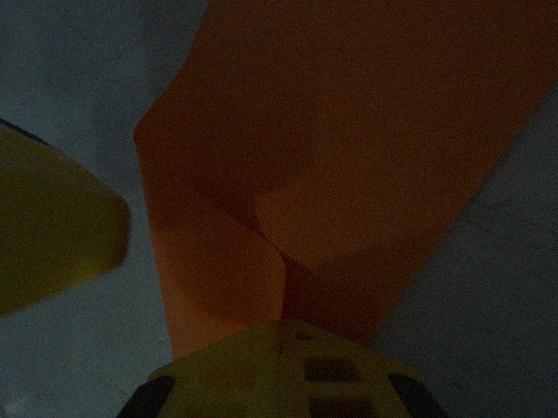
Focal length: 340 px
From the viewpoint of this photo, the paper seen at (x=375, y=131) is 80 mm away.
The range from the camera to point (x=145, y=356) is 130 mm.
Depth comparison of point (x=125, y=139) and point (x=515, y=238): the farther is point (x=125, y=139).
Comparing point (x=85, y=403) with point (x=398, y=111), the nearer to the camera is point (x=398, y=111).
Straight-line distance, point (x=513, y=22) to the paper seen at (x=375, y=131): 32 mm.
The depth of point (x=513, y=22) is 65 mm.
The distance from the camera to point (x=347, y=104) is 83 mm.
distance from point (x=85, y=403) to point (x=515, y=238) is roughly 180 mm
